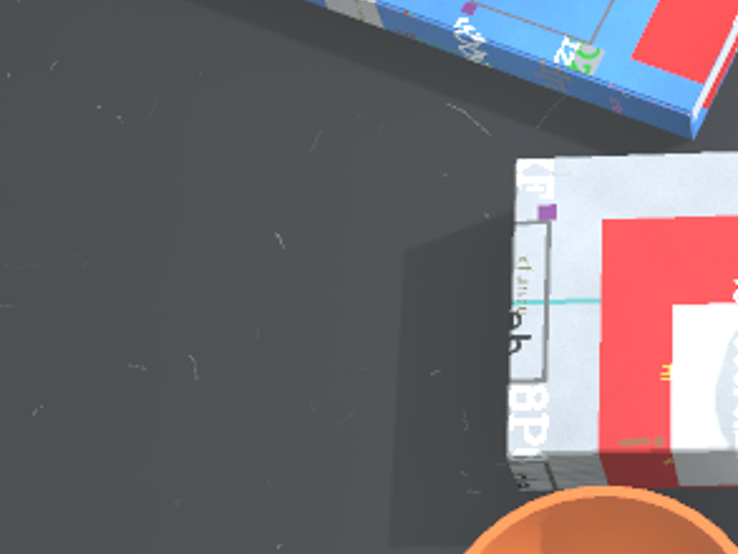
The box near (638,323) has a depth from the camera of 68.7 cm.
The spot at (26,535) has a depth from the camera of 73.1 cm.
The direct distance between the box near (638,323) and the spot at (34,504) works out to 18.5 cm.
